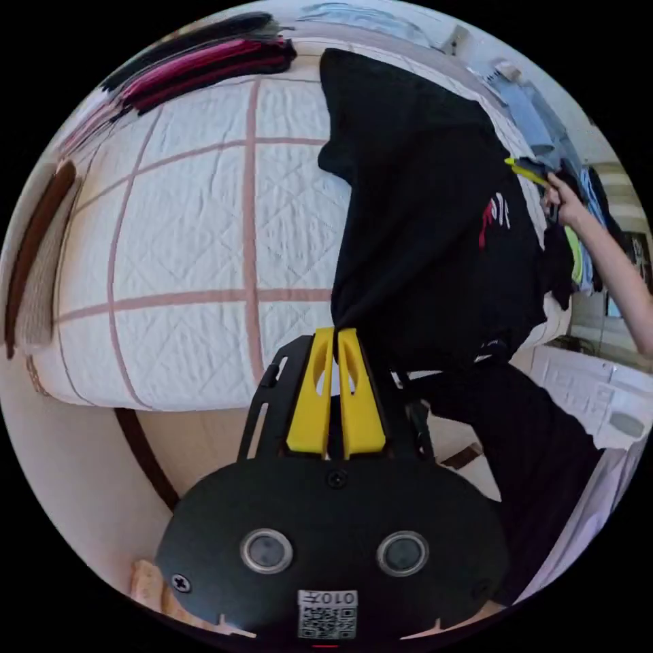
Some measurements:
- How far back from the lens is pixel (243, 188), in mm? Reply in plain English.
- The z-distance from the camera to pixel (243, 188) is 144mm.
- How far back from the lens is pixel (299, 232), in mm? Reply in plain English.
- The z-distance from the camera to pixel (299, 232) is 162mm.
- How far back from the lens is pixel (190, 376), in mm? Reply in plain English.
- The z-distance from the camera to pixel (190, 376) is 160mm.
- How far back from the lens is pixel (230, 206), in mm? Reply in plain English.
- The z-distance from the camera to pixel (230, 206) is 144mm.
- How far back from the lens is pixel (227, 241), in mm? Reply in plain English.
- The z-distance from the camera to pixel (227, 241) is 149mm.
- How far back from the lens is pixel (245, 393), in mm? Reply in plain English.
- The z-distance from the camera to pixel (245, 393) is 177mm.
